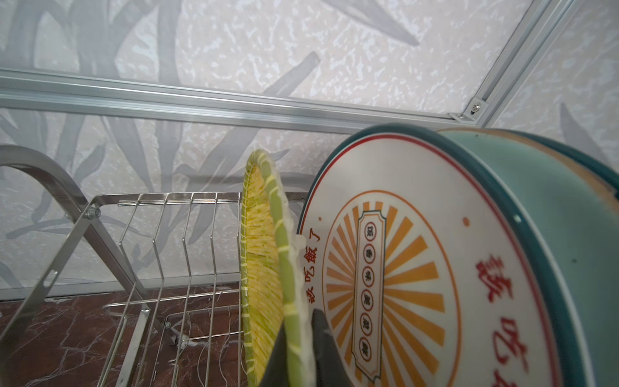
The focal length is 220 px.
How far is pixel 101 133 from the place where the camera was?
0.292 m

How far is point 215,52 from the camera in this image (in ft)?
0.840

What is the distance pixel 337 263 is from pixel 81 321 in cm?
52.2

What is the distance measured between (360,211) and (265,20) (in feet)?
0.748

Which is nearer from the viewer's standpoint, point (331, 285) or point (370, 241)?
point (370, 241)

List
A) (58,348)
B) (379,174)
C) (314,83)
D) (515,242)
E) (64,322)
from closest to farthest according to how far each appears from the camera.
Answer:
1. (515,242)
2. (379,174)
3. (314,83)
4. (58,348)
5. (64,322)

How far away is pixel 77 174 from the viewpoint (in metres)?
0.324

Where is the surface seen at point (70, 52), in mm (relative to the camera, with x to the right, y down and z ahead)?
(-249, -145, 234)

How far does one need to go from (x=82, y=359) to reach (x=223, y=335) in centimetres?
22.8

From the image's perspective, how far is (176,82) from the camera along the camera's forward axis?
0.884ft

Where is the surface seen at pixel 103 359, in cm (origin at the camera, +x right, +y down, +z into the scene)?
(-34.0, 26.5, 37.4)

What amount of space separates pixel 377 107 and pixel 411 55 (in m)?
0.071

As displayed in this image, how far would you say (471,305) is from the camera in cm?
8.7

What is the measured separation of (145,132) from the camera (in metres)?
0.301

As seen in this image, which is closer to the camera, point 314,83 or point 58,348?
point 314,83

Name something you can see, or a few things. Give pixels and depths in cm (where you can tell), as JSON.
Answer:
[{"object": "mint plate", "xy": [552, 234], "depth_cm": 6.2}, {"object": "small yellow plate", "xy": [261, 267]}, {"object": "orange sunburst plate", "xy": [402, 267], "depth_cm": 12.4}]

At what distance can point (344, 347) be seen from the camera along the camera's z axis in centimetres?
16.2

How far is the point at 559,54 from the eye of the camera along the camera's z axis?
26.8 cm
